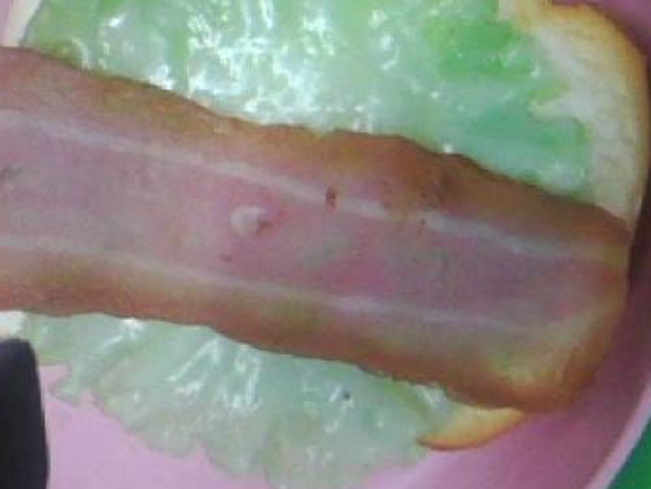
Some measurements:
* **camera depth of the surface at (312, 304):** 18.5 centimeters.
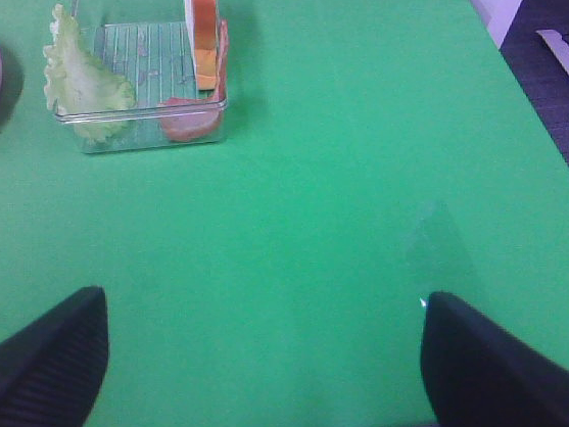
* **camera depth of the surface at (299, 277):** 36.5 centimeters.
